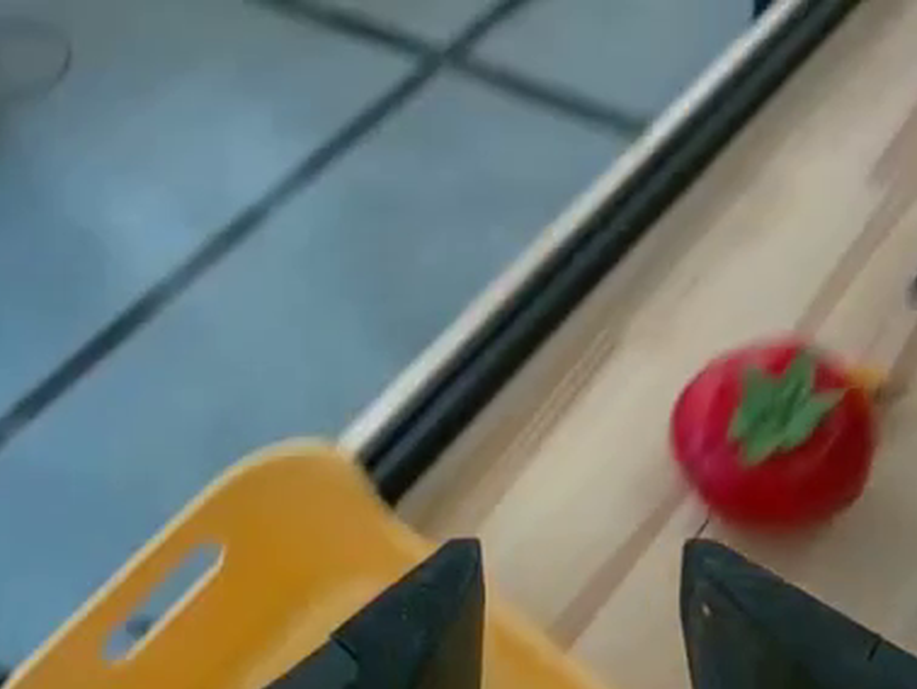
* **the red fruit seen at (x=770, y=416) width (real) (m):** 0.07
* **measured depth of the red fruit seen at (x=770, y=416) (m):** 0.25
